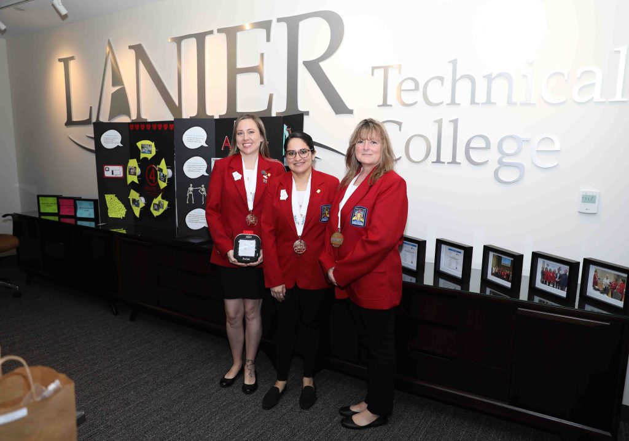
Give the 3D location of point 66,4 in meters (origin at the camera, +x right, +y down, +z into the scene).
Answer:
(-2.37, -2.06, 4.02)

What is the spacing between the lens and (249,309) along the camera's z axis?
254cm

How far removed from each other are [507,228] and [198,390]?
2107 millimetres

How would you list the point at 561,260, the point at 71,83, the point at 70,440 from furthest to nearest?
the point at 71,83
the point at 561,260
the point at 70,440

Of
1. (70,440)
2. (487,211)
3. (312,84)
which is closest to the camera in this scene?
(70,440)

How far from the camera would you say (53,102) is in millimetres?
4910

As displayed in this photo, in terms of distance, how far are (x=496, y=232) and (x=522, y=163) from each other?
1.42ft

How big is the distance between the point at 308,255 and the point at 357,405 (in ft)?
2.89

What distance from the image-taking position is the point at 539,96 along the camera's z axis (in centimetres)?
235

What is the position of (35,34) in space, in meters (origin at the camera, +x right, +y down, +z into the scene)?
(-3.26, -2.17, 4.91)

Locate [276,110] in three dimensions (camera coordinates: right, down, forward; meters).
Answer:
(-0.30, -0.86, 3.29)

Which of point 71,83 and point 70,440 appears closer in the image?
point 70,440

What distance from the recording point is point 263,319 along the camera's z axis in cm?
295

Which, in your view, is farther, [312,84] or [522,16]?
[312,84]

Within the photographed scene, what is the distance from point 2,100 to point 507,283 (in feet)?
19.9

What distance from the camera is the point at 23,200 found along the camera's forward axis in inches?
215

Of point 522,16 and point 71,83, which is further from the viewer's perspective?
point 71,83

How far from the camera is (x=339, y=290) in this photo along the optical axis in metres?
2.20

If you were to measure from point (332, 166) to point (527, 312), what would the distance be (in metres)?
1.61

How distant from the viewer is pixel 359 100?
2.91m

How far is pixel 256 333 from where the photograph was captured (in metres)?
2.58

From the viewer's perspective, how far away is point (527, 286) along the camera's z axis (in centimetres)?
229

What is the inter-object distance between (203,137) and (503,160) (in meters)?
2.07
